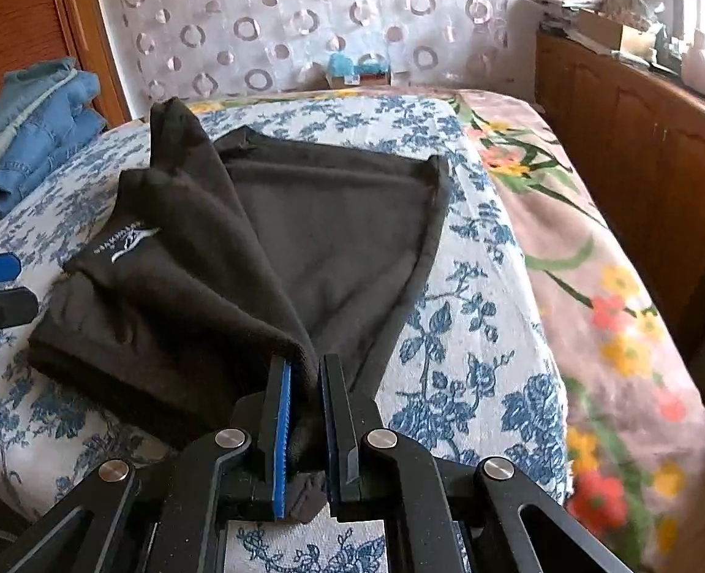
The distance between the lens and the spot at (227, 280) is 0.171 meters.
The distance between the lens and the spot at (242, 44) is 1.676 meters.
The distance between the lens and the spot at (279, 48) is 1.699 meters.
